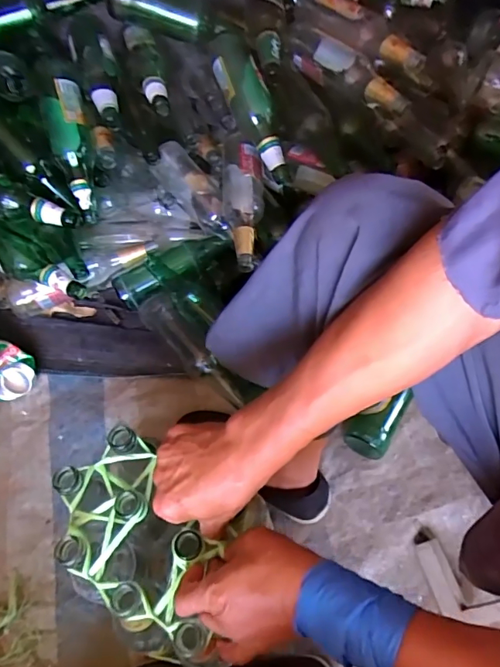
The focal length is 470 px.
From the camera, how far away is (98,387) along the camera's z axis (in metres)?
0.784

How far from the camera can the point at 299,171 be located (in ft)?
2.589

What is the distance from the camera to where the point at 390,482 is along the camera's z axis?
70.4 centimetres

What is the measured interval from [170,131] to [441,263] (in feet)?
2.200

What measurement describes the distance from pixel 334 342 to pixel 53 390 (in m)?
0.601

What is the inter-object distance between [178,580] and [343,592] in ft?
0.538

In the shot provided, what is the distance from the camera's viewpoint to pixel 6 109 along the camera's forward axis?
2.443 ft

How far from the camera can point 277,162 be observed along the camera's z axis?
0.732 metres

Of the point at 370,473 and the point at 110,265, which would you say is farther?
the point at 110,265

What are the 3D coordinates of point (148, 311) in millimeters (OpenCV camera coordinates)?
(-176, -38, 805)

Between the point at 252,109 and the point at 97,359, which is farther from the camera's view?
the point at 97,359

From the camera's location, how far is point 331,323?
0.348m

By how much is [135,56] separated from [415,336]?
2.388 feet

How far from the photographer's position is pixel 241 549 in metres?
0.380

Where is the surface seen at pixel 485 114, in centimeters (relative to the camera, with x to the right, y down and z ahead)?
(36.5, -34.0, 72.2)

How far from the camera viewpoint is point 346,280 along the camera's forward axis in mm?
348

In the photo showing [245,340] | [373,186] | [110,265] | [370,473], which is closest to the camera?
[373,186]

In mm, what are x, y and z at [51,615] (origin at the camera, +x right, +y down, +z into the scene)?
(-267, 379, 627)

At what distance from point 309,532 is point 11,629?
417 mm

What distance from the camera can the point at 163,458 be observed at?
41.0cm

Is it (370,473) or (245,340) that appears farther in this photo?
(370,473)

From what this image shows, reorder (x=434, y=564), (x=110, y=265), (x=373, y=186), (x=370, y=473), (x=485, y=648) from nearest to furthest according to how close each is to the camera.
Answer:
1. (x=485, y=648)
2. (x=373, y=186)
3. (x=434, y=564)
4. (x=370, y=473)
5. (x=110, y=265)

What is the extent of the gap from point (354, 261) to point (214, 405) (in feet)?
1.561
